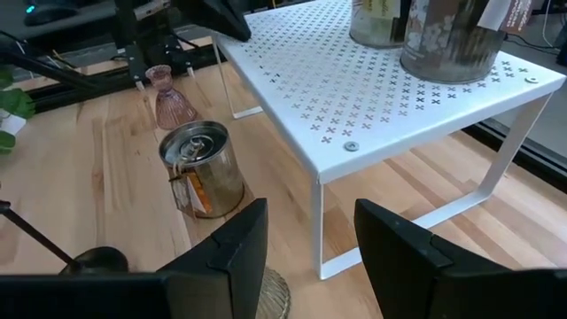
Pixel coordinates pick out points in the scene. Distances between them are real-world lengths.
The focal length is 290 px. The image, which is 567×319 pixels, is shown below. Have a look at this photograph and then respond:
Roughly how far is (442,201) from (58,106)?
69.9 centimetres

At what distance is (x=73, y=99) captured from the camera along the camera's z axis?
57.0 cm

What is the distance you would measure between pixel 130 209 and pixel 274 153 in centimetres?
20.4

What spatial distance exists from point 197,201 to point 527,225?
14.03 inches

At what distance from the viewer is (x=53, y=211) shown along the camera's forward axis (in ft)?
1.216

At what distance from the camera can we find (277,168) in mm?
401

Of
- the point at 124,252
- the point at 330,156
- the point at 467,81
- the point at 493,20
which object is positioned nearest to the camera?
the point at 330,156

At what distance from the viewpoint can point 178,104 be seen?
48.3 centimetres

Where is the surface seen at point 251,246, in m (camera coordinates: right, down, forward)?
(-0.010, 0.022, 0.074)

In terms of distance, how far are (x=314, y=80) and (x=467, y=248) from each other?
9.20 inches

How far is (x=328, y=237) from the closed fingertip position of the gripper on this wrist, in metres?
0.220

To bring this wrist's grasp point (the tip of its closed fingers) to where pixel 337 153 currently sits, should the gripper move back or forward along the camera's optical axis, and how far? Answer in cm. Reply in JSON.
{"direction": "forward", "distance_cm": 6.5}

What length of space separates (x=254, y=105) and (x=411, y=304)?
484 millimetres

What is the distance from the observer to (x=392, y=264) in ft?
0.249

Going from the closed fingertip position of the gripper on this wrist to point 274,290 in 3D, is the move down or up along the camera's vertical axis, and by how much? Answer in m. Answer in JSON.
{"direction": "down", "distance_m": 0.099}

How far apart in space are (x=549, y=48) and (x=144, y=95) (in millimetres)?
3237

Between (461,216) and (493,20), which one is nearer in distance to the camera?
(493,20)

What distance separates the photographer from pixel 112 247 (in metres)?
0.319

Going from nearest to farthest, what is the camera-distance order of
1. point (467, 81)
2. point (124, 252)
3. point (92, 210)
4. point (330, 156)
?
point (330, 156), point (467, 81), point (124, 252), point (92, 210)

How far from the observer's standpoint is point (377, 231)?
0.083m

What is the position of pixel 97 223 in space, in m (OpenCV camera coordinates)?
(-0.237, 0.078, 0.352)

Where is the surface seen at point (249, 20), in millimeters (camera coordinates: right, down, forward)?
(-53, -186, 379)

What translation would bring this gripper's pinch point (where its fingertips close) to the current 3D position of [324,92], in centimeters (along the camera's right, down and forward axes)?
(1.8, -7.3, 12.0)

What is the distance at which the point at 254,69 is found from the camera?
27.1 centimetres

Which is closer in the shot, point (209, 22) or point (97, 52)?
point (209, 22)

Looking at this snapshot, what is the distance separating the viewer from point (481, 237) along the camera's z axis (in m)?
0.303

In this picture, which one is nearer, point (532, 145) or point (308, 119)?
point (308, 119)
